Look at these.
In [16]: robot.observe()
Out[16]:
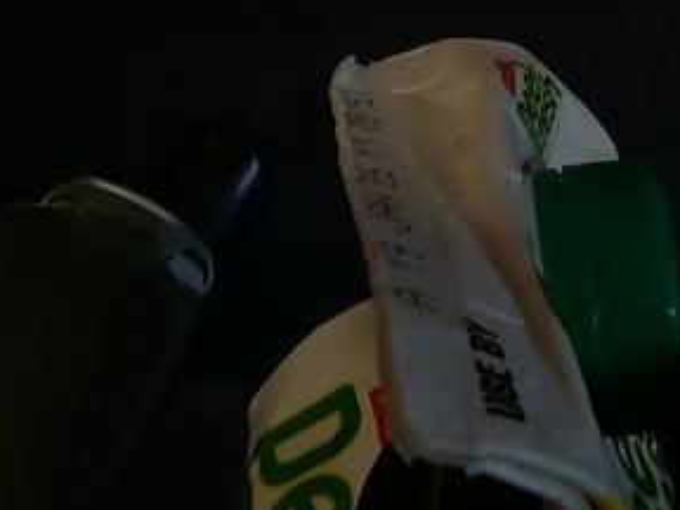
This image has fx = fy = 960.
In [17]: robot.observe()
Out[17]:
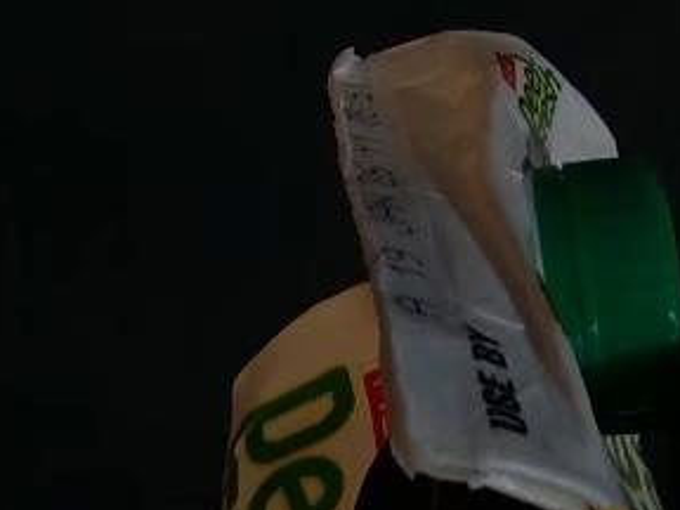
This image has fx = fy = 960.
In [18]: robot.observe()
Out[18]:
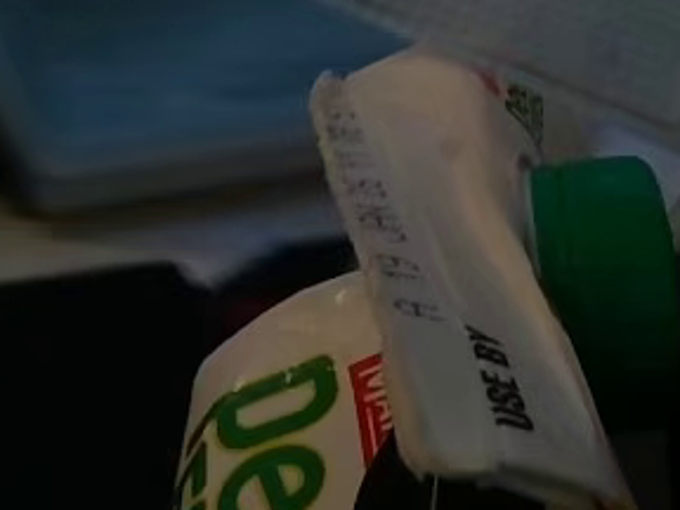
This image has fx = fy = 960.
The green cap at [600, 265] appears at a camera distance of 79 mm.
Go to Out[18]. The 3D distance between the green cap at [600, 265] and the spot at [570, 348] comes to 10 mm.
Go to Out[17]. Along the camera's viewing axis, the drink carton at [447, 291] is 75 mm out.
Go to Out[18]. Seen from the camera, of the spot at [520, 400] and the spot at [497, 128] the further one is the spot at [497, 128].
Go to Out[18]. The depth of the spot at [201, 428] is 126 mm.
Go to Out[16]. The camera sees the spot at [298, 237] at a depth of 687 mm.
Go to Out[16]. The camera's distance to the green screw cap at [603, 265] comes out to 78 mm.
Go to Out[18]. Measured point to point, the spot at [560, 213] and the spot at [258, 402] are 51 mm apart.
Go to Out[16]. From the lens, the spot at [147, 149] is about 682 mm away.
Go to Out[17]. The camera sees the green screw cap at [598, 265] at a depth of 82 mm.
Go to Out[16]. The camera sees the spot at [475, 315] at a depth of 72 mm.
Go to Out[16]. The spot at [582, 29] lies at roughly 646 mm from the camera.
